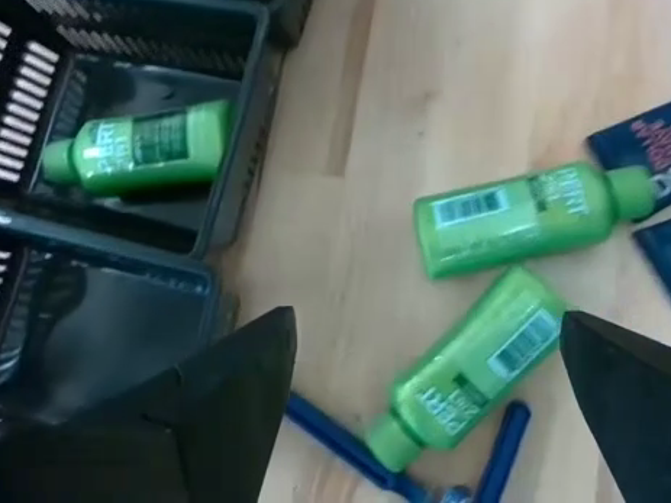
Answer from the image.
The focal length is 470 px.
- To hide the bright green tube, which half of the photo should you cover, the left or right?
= right
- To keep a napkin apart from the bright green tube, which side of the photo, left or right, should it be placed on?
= left
